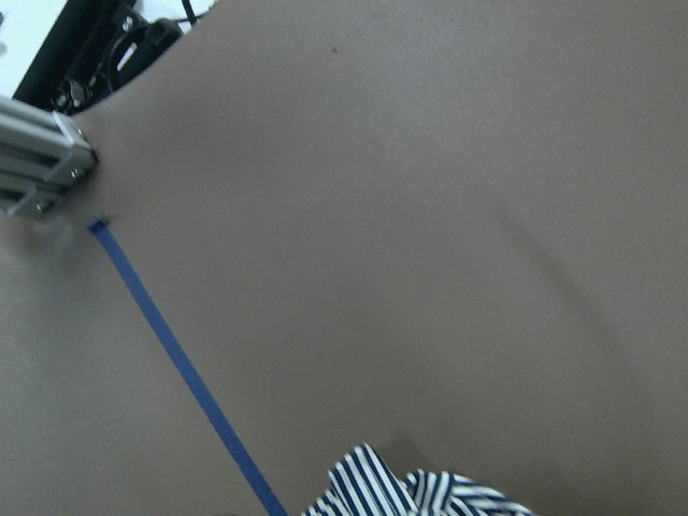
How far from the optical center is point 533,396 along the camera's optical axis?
0.226m

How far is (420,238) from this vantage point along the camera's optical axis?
9.61 inches

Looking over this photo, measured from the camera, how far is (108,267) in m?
0.293

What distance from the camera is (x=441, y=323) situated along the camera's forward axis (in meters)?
0.239

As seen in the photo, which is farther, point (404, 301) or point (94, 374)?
point (94, 374)

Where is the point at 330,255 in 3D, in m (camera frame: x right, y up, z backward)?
(-0.008, 0.001, -0.256)

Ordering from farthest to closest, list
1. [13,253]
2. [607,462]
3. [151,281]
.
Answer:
1. [13,253]
2. [151,281]
3. [607,462]

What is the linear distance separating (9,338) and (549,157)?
33.1 cm

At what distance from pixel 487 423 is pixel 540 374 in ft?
0.109

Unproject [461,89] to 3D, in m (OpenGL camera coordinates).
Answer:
(0.057, 0.081, -0.242)

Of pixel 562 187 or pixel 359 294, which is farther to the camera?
pixel 359 294

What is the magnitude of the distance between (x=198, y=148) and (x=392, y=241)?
0.402 feet

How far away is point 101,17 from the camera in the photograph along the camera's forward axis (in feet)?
0.986

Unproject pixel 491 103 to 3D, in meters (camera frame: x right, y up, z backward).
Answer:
(0.070, 0.073, -0.238)

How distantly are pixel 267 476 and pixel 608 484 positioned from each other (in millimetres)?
163

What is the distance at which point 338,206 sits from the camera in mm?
256

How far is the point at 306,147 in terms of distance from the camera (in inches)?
10.33

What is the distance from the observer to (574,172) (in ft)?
0.748

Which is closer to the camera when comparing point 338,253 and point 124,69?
point 338,253

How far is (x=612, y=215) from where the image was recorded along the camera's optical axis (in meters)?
0.223

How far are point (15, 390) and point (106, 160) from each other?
155 millimetres

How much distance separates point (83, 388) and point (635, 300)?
299 mm

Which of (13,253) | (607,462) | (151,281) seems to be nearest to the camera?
(607,462)
